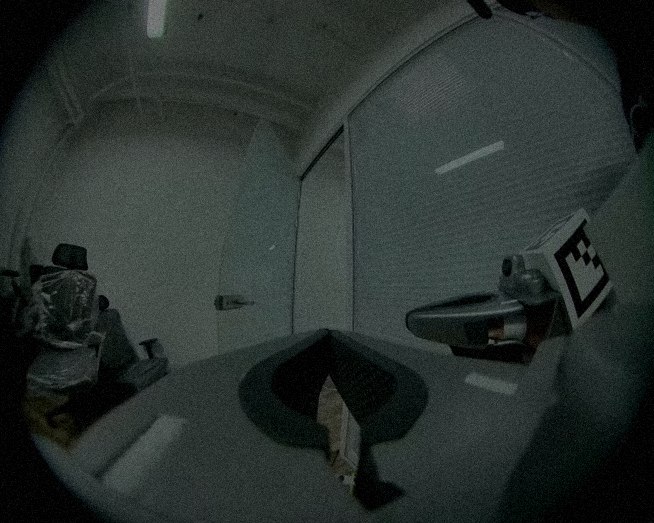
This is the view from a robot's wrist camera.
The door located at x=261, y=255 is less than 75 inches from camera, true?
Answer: Yes
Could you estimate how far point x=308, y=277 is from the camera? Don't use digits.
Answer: Forty-eight inches
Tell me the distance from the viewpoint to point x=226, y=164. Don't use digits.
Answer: Fifty-one inches
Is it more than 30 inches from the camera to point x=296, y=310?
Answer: Yes
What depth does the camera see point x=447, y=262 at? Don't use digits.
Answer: Fifteen inches
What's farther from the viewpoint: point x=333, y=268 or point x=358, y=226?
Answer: Point x=333, y=268
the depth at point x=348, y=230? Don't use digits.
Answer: Twenty-nine inches
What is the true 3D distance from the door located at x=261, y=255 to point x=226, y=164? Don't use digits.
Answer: Forty-eight inches
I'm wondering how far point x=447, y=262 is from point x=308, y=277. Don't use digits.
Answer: Thirty-eight inches
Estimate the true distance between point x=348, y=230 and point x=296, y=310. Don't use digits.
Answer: Thirty-six inches
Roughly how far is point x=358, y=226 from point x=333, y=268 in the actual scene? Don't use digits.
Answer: Fourteen inches
